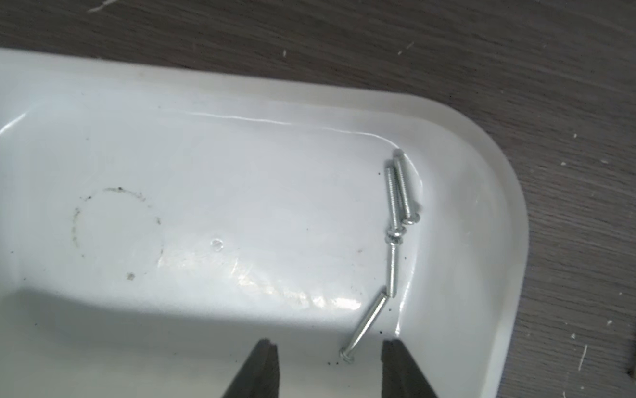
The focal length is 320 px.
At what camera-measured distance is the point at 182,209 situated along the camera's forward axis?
6.91 inches

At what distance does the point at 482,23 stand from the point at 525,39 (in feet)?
0.077

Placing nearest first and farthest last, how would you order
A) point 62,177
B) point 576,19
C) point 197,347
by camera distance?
point 576,19
point 62,177
point 197,347

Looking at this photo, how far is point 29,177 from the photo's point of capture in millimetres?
174

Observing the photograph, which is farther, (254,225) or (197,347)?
(197,347)

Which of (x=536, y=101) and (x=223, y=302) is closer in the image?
(x=536, y=101)

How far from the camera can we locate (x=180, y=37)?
0.503ft

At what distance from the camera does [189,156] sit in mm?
168

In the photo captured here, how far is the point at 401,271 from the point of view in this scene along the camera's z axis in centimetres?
17.9

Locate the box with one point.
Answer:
[505, 229]

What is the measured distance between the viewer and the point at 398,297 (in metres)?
0.183

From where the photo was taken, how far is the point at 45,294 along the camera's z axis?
192 mm

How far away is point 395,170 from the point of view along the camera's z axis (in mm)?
164

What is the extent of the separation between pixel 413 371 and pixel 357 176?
10.1cm

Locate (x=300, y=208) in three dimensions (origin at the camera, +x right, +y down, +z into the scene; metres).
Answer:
(-0.009, 0.004, 0.172)

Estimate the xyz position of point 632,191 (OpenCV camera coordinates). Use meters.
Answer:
(0.171, -0.004, 0.164)

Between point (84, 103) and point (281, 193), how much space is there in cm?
10.3

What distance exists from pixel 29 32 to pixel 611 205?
30.6cm
